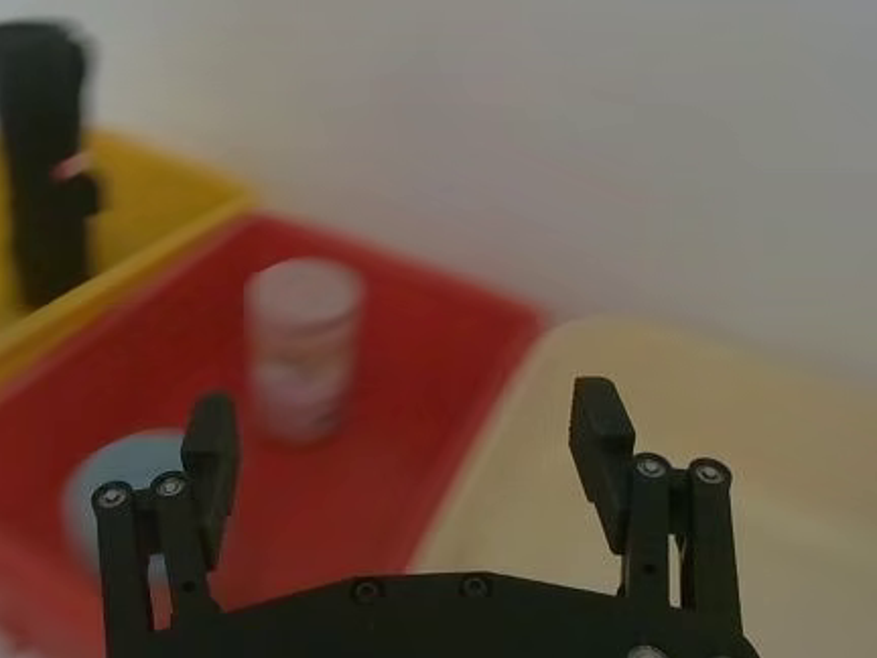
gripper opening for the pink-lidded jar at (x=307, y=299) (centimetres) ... 4.9
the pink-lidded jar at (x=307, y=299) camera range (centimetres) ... 36.3
